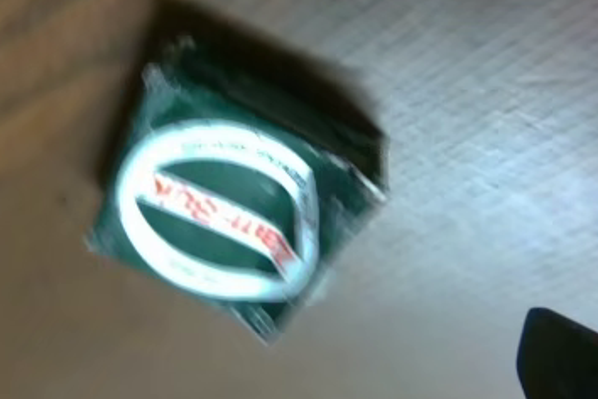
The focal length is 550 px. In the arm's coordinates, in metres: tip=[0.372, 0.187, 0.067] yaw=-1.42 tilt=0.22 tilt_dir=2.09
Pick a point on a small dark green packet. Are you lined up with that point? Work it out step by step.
Small dark green packet: pixel (249, 185)
Where the gripper would land: (263, 221)
Error right in the image ≈ -0.004 m
Error up in the image ≈ 0.011 m
Image right, in the arm's axes = (cos(yaw), sin(yaw)) = (cos(-1.42), sin(-1.42)) = (0.150, -0.989)
Image up, in the arm's axes = (-sin(yaw), cos(yaw)) = (0.989, 0.150)
Move = error right × image right + error up × image up = -0.004 × (0.150, -0.989) + 0.011 × (0.989, 0.150) = (0.010, 0.006) m
New position = tip + move = (0.372, 0.187) + (0.010, 0.006) = (0.382, 0.193) m
Length of the move = √(0.010² + 0.006²) = 0.012 m
Lined up (within 0.02 m)? 0.012 < 0.02, so yes
